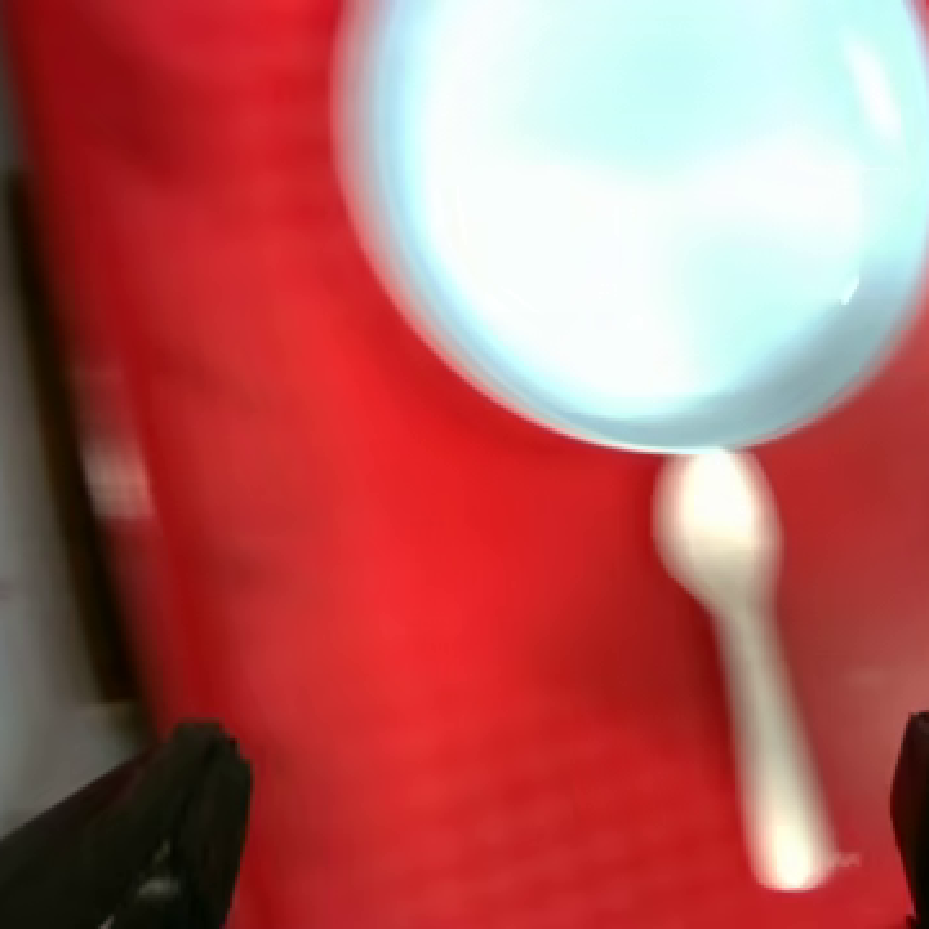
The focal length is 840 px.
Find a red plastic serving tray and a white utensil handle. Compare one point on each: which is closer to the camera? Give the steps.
Red plastic serving tray: pixel (411, 607), depth ≈ 25.4 cm
White utensil handle: pixel (785, 814), depth ≈ 28.1 cm
Depths: 25.4 < 28.1
Answer: red plastic serving tray
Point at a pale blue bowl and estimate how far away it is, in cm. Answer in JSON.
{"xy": [649, 169], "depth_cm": 26.1}
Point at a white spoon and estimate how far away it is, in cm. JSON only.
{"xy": [716, 517], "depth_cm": 26.8}
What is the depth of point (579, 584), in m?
0.267
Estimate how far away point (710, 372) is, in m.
0.268
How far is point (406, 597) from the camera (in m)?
0.253
